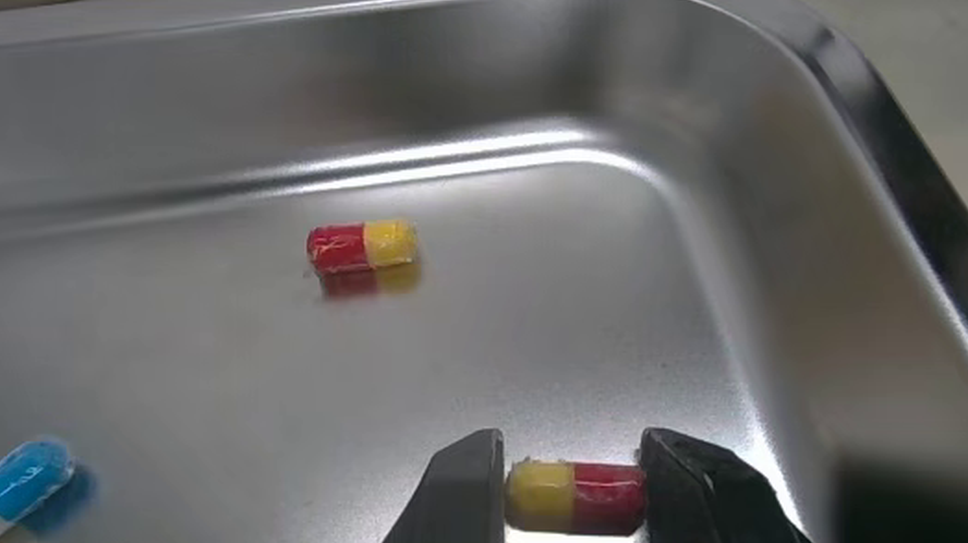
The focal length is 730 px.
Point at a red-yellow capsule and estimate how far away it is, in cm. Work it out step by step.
Location: (579, 495)
Endpoints: (573, 534), (577, 463)
Apparent span = √((577 − 573)² + (534 − 463)²) = 71 px
Physical span ≈ 1.0 cm
Distance = focal length × physical span ÷ apparent span = 730 × 1.0 ÷ 71 = 10.3 cm
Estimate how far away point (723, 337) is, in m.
0.116
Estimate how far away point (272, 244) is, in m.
0.130
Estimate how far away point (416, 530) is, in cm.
7.7
